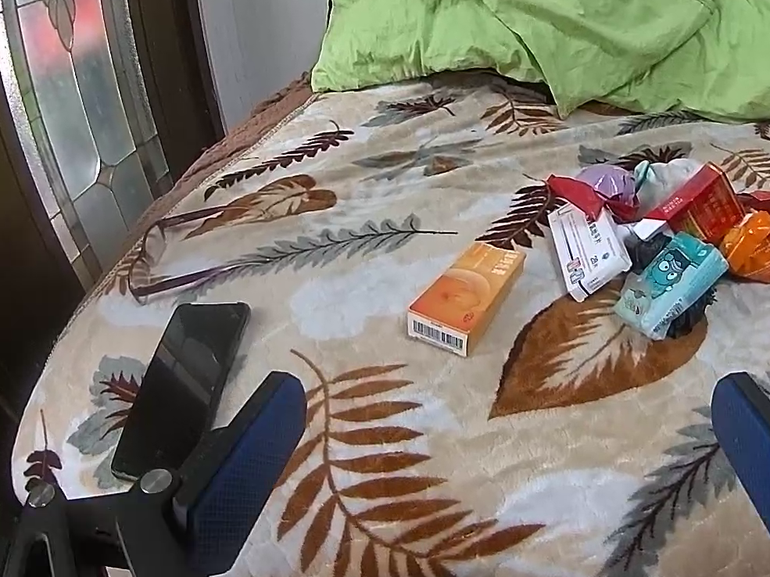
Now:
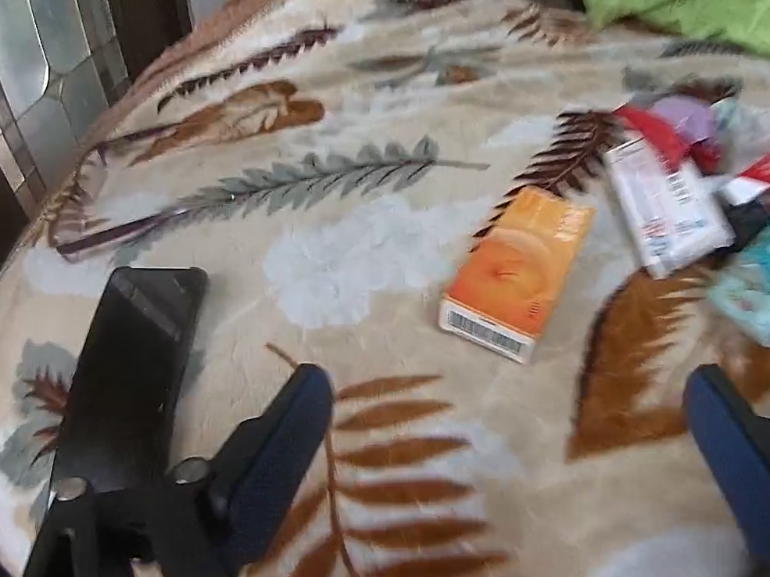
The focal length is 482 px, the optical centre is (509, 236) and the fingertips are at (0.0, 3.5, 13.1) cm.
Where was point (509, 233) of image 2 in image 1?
[458, 271]
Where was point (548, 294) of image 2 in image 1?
[480, 307]
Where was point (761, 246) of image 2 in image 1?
[653, 265]
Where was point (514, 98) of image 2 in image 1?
[483, 181]
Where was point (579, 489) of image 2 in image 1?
[498, 438]
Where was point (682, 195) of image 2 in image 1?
[597, 237]
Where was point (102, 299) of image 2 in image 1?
[168, 326]
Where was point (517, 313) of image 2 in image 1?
[457, 319]
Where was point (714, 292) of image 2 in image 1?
[618, 305]
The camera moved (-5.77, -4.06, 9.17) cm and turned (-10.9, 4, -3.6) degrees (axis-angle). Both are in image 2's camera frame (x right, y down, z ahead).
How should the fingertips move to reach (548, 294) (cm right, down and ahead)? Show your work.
In image 1: (480, 307)
Lens distortion: small
Corrected for the turn = (480, 307) rotated by (10.9, -4, 3.6) degrees = (445, 212)
Parallax in x = 445 - 548 = -103 px
Pixels from centre = 445 - 509 = -64 px
Depth = (focal length · move right - pixels from centre · move ahead) / parallax = (482 · (-5.77) - (-64) · 9.17) / (-103) = (-2781.14 - (-586.88)) / (-103) = -2194.26 / (-103) = 21.3 cm
Right of the camera = (x - centre x) · depth / focal length = (548 - 509) · 21.3 / 482 = 1.7 cm
Down from the camera = (y - centre y) · depth / focal length = (294 - 236) · 21.3 / 482 = 2.6 cm
From the fingertips = (right, down, depth) - fingertips = (1.7, 2.6, 21.3) - (0.0, 3.5, 13.1) = (1.7, -0.9, 8.2) cm
Would the fingertips close on that exact spot? no
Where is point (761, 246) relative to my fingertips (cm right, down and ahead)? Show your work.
In image 1: (653, 265)
Lens distortion: too large to triangulate
Estimated depth ≈ 23.0 cm
Right of the camera ≈ 13.3 cm
Down from the camera ≈ 0.5 cm
From the fingertips = (right, down, depth) - fingertips = (13.3, 0.5, 23.0) - (0.0, 3.5, 13.1) = (13.3, -3.0, 9.9) cm
Would the fingertips close on that exact spot? no
